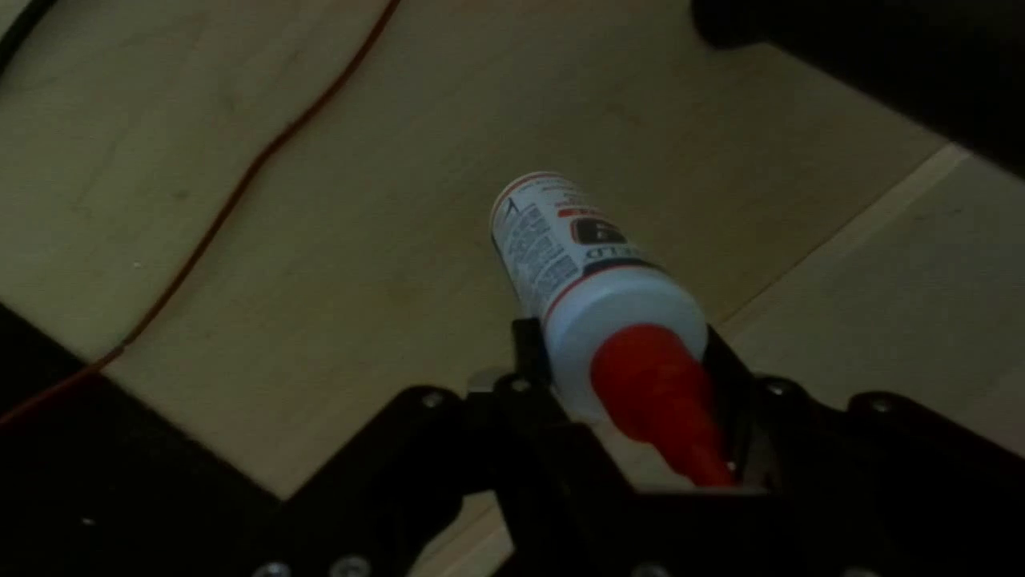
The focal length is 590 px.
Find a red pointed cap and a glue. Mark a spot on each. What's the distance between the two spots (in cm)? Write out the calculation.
Red pointed cap: at (649, 379), depth: about 13.5 cm
Glue: at (621, 317), depth: about 14.9 cm
Offset across the image: about 1.4 cm
Depth offset = 14.9 - 13.5 = 1.4 cm
Distance = sqrt(offset across the image^2 + depth offset^2) = sqrt(1.4^2 + 1.4^2) = 2.0 cm
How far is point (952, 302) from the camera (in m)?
0.406
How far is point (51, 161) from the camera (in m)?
0.200
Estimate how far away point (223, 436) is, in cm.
26.7
